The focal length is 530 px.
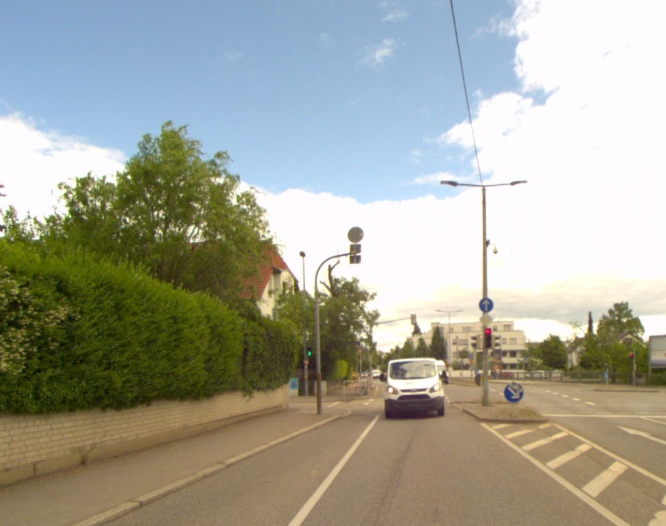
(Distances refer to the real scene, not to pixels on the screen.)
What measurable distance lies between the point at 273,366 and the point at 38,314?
1090 centimetres

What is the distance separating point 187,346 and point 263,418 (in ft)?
22.7

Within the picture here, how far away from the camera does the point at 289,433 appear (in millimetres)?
13555

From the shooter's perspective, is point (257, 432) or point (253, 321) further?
point (253, 321)

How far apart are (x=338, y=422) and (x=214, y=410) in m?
4.76

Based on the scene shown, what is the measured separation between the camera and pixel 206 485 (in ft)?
26.0

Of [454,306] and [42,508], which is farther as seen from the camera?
[454,306]

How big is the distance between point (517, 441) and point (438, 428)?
9.24 ft

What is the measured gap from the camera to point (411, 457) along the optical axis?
8.59 metres

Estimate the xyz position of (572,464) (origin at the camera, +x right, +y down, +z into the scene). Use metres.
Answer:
(3.63, 3.00, 7.20)

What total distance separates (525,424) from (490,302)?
839 cm

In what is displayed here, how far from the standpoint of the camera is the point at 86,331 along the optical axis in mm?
8411

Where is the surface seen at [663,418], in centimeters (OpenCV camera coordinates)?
(920, 418, 1307)

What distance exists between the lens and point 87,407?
28.3 ft

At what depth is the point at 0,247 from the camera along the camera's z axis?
8.52m

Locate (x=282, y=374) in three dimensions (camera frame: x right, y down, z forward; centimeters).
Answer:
(-176, 411, 1943)

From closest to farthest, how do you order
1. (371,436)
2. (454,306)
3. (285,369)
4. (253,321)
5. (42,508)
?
(42,508)
(371,436)
(253,321)
(285,369)
(454,306)

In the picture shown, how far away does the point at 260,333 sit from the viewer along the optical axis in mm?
16676

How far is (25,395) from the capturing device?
7.44 metres

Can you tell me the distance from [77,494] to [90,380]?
1878 millimetres

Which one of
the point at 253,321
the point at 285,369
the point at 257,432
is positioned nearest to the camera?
the point at 257,432

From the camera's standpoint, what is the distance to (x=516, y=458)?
25.8 feet

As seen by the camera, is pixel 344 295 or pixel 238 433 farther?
pixel 344 295
